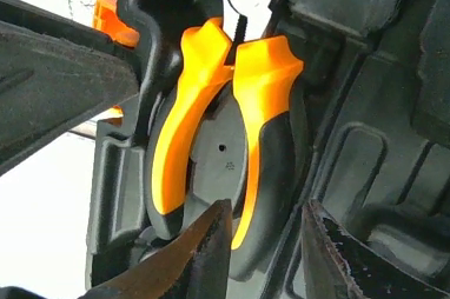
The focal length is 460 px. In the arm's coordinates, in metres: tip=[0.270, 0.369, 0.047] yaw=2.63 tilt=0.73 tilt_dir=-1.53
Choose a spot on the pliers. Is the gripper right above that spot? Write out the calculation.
Pliers: pixel (236, 48)
Spot straight below the gripper: (278, 198)
Gap right in the picture ≈ -0.014 m
Gap up in the picture ≈ 0.051 m
Picture right, in the arm's axes = (cos(yaw), sin(yaw)) = (cos(2.63), sin(2.63)) = (-0.872, 0.490)
Picture up, in the arm's axes = (-sin(yaw), cos(yaw)) = (-0.490, -0.872)
Move = gap right × picture right + gap up × picture up = -0.014 × (-0.872, 0.490) + 0.051 × (-0.490, -0.872) = (-0.013, -0.051) m
New position = tip + move = (0.270, 0.369) + (-0.013, -0.051) = (0.257, 0.318) m
Length of the move = √((-0.013)² + (-0.051)²) = 0.053 m
Lined up (within 0.02 m)? 0.053 ≥ 0.02, so no
